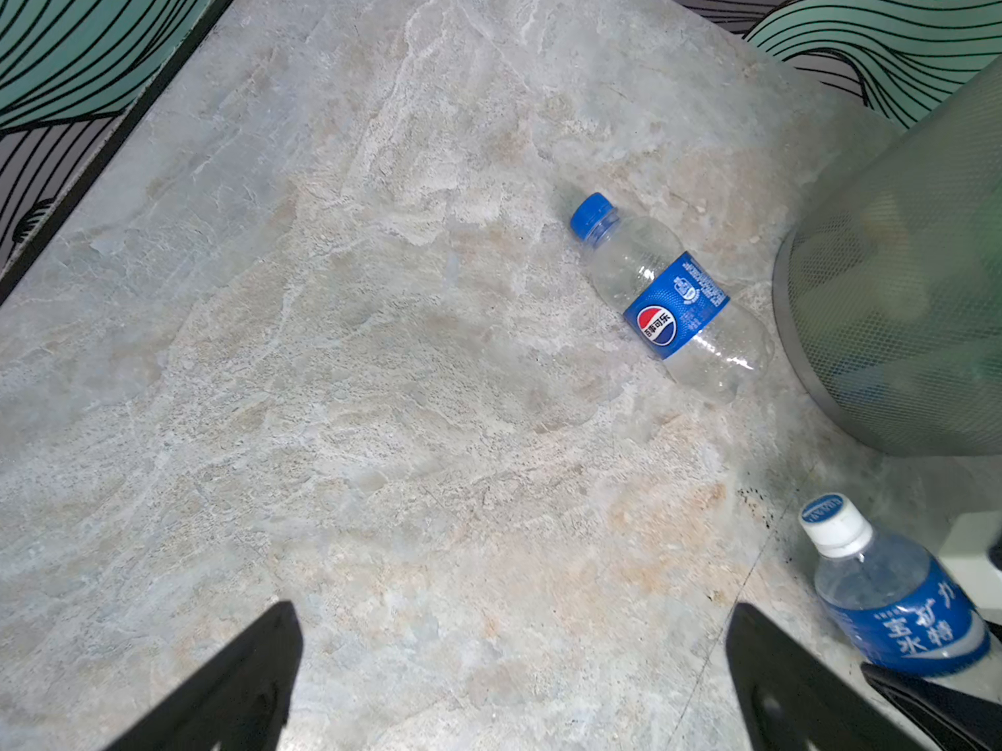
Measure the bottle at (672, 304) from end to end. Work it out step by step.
Actual span: about 15.2 cm
Edge pixels: (579, 207), (745, 380)
Apparent span = sqrt((745 - 579)^2 + (380 - 207)^2) = 240 px
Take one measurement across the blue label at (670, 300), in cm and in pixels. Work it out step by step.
Actual span: about 4.0 cm
Edge pixels: (653, 281), (698, 331)
Apparent span = sqrt((698 - 653)^2 + (331 - 281)^2) = 67 px
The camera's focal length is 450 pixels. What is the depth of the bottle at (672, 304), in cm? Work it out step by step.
Depth = focal length * actual span / apparent span = 450 * 15.2 / 240 = 28.5 cm
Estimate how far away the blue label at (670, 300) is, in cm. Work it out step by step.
Depth = focal length * actual span / apparent span = 450 * 4.0 / 67 = 26.9 cm
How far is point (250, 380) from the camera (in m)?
0.26
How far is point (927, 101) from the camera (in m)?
0.47
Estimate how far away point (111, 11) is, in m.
0.30
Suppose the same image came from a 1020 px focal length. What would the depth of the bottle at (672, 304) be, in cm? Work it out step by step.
Depth = focal length * actual span / apparent span = 1020 * 15.2 / 240 = 64.6 cm
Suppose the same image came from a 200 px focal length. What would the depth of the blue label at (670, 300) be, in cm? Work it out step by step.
Depth = focal length * actual span / apparent span = 200 * 4.0 / 67 = 11.9 cm
